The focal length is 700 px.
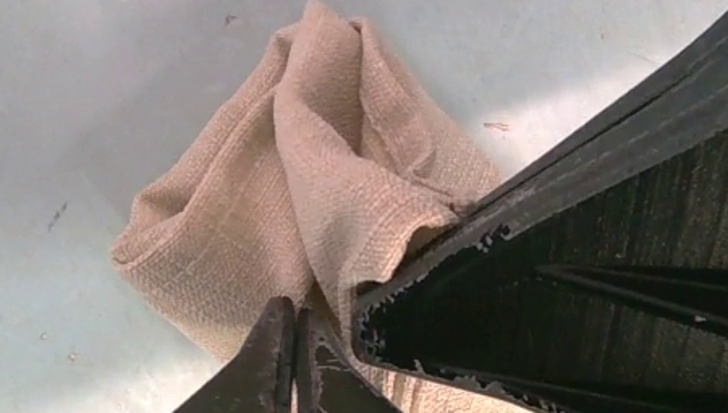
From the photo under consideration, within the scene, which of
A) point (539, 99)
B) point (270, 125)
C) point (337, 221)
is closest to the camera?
point (337, 221)

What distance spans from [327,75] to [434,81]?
3.8cm

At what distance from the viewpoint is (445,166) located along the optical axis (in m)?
0.167

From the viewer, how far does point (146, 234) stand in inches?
5.87

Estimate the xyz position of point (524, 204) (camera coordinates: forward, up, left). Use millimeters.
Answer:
(104, 0, -23)

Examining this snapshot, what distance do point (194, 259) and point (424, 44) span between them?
84 mm

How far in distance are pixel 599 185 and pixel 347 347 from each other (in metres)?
0.055

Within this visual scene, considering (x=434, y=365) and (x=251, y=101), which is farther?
(x=251, y=101)

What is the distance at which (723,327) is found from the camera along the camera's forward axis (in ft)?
0.314

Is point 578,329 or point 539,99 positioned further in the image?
point 539,99

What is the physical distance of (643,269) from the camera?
0.099m

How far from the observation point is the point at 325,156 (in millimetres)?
141

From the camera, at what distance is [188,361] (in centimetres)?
17.0

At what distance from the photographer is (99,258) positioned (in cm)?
16.2

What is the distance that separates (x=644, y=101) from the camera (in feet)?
0.341

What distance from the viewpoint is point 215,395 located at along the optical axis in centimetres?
9.2

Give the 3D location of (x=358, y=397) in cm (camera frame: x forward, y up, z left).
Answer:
(9.3, -2.6, 0.1)

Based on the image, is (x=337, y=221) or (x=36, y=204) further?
(x=36, y=204)

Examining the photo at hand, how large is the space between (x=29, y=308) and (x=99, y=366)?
0.071 feet

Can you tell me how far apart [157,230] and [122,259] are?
0.010 meters

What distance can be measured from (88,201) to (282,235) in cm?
5.1

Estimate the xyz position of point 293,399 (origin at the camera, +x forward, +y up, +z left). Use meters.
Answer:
(0.099, -0.028, 0.010)

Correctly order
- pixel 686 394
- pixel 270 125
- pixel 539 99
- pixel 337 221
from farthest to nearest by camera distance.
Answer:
pixel 539 99 > pixel 270 125 > pixel 337 221 > pixel 686 394
